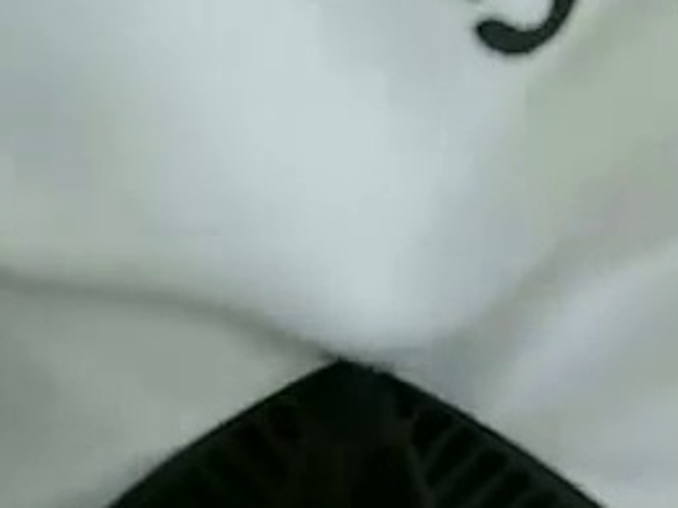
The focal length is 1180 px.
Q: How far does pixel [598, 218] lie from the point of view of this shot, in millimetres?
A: I'd say 151 millimetres.
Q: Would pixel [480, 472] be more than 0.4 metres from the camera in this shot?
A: no
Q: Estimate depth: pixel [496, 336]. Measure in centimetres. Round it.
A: About 16 centimetres.
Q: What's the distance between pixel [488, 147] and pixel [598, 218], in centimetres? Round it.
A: It comes to 2 centimetres.
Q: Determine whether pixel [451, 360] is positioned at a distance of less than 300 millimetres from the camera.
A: yes
